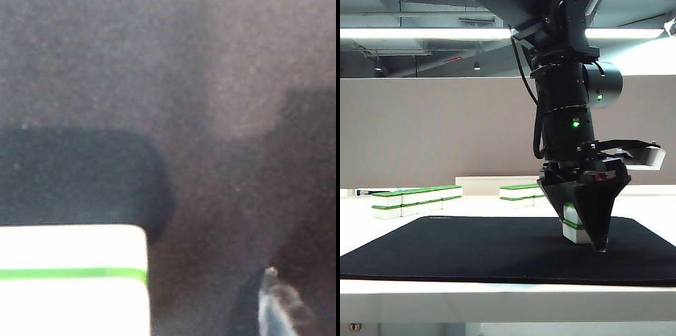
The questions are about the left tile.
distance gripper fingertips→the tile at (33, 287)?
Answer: Roughly 2.7 cm
